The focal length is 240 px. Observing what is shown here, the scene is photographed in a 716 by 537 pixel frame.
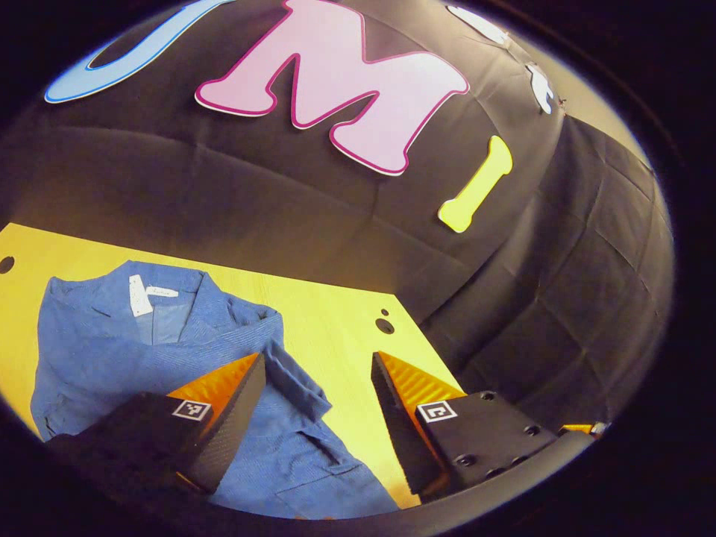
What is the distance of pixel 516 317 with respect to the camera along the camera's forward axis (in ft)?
2.340

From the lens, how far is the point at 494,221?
0.643 meters

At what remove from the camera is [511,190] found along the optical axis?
0.574 meters

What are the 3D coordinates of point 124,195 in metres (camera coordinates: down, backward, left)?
(-0.140, -0.218, 0.355)

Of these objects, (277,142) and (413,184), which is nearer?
(277,142)

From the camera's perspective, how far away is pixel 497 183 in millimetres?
534

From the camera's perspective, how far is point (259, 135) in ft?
0.862

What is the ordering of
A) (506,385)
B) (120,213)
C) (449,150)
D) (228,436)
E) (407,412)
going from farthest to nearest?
(506,385) > (449,150) > (120,213) > (407,412) > (228,436)

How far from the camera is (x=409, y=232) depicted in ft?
1.785

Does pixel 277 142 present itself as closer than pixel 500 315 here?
Yes

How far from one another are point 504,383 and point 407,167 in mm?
881

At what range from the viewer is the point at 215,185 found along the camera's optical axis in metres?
0.290

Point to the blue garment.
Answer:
(140, 350)

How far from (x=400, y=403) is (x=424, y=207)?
0.492 metres

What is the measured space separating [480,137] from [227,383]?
633 mm

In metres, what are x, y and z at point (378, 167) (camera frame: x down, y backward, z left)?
(-0.197, -0.379, -0.041)

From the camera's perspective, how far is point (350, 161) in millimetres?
356

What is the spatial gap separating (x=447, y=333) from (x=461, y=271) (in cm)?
29.9
